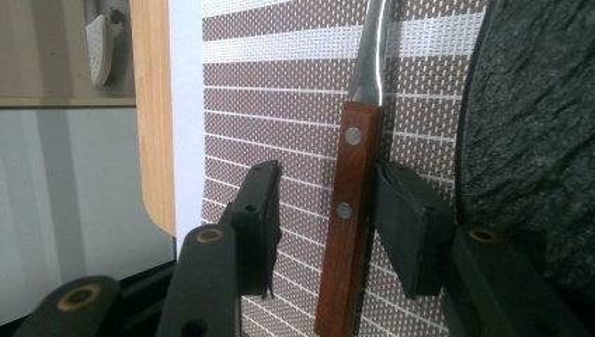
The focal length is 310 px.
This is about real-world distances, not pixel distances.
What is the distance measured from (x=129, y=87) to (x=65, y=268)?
869 millimetres

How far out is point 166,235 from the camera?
125.0cm

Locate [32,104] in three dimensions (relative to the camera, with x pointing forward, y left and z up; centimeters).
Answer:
(89.4, 78.5, 19.0)

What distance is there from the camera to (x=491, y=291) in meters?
0.051

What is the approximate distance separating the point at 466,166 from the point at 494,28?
0.030 m

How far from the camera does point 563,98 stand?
2.44 inches

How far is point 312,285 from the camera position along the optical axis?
14.0 cm

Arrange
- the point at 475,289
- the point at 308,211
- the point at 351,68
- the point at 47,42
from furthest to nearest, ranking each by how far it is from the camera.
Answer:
1. the point at 47,42
2. the point at 308,211
3. the point at 351,68
4. the point at 475,289

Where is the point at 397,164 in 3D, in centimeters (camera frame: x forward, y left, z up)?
(9.4, -3.1, 0.1)

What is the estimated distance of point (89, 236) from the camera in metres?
1.045

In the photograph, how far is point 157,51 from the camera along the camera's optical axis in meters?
0.228

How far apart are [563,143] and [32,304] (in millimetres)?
1354

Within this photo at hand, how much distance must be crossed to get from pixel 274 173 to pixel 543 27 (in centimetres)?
7.3

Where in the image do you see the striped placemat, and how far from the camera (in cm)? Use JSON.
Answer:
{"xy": [281, 106], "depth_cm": 13.4}

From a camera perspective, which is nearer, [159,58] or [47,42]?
[159,58]

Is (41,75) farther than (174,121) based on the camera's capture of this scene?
Yes

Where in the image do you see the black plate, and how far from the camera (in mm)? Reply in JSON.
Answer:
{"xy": [533, 141], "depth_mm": 65}

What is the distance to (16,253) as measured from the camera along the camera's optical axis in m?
0.918

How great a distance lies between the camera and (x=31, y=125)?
0.889 metres
